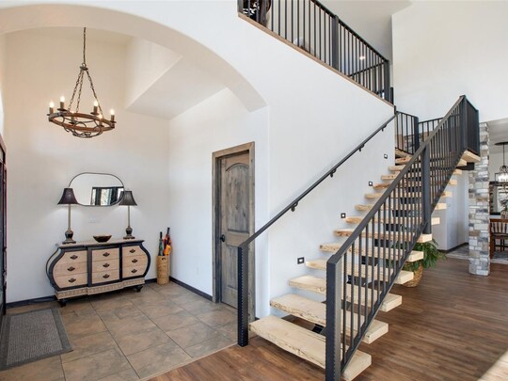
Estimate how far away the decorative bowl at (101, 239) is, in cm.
445.7
